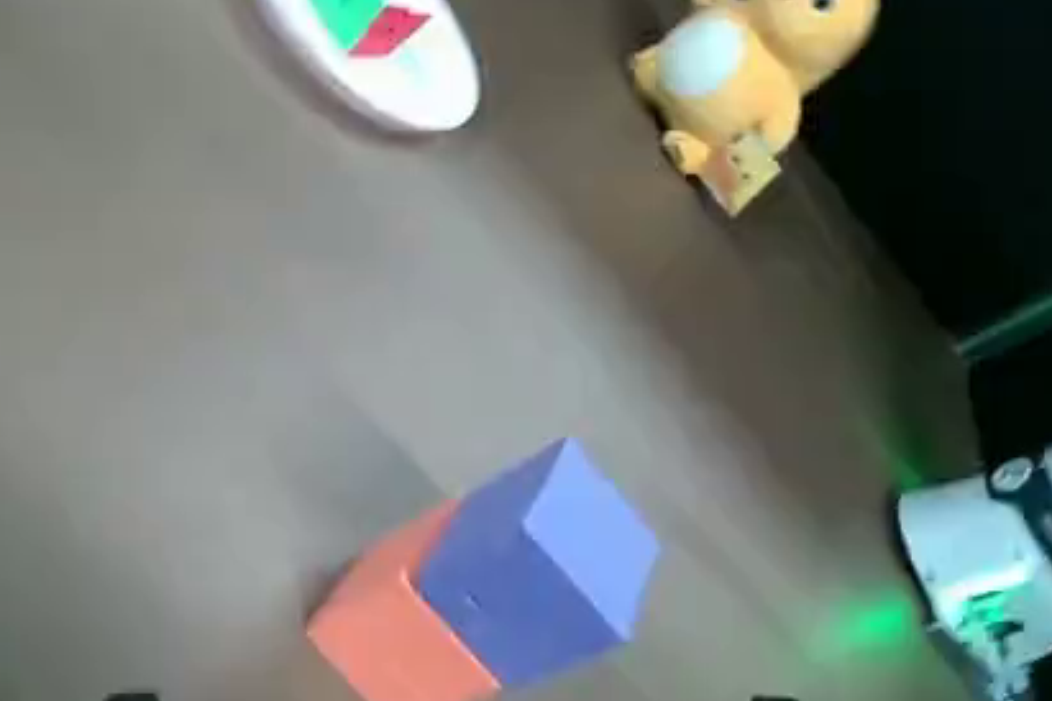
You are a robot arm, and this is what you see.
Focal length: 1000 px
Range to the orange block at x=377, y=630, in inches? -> 15.4
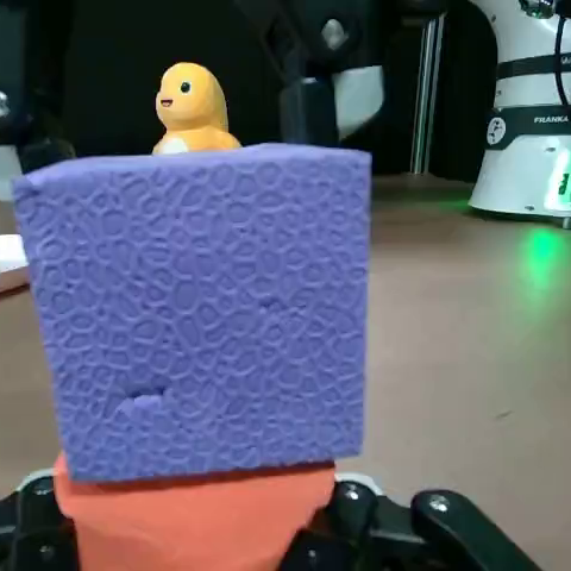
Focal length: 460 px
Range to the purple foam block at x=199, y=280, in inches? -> 3.1
